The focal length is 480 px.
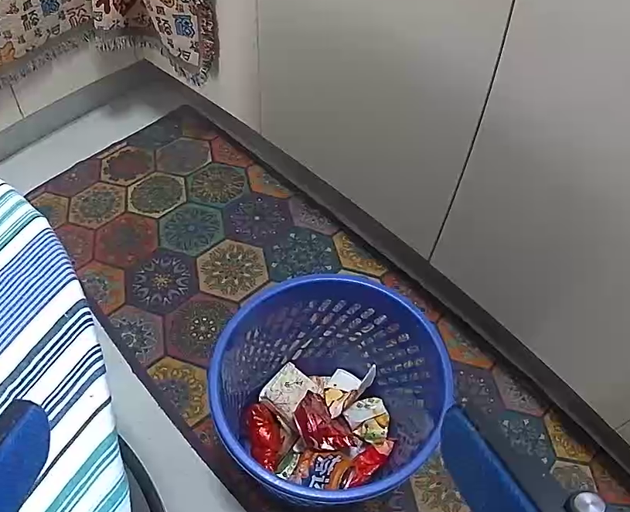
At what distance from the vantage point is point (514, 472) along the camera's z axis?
78mm

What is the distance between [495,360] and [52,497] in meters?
0.71

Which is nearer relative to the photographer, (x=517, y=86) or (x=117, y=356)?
(x=517, y=86)

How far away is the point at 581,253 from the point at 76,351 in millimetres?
525

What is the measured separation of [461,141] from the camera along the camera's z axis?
55.1 centimetres

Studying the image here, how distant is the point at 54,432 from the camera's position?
19.6 cm

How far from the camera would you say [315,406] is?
1.984ft

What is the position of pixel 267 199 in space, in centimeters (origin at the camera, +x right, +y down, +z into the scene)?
(-9.1, -10.9, 91.6)

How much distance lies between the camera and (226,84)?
33.80 inches

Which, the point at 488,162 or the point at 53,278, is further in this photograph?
the point at 488,162

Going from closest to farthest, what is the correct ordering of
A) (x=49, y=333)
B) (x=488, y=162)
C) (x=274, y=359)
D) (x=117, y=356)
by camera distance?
(x=49, y=333)
(x=488, y=162)
(x=274, y=359)
(x=117, y=356)

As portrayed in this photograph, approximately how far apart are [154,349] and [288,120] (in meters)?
0.44

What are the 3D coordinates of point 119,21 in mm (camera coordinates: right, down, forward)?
(-385, -487, 827)

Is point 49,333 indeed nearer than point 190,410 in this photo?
Yes

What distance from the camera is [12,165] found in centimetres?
92.7

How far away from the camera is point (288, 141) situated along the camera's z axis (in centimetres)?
82.5

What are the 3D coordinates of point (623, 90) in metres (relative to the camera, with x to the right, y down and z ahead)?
(0.300, -0.153, 0.361)

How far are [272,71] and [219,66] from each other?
0.513 ft

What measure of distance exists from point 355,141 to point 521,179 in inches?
10.75

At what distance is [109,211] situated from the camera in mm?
864

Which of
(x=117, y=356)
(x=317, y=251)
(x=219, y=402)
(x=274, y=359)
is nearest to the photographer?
(x=219, y=402)

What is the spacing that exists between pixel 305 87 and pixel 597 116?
1.459ft

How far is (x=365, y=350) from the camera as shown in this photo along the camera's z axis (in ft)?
1.94
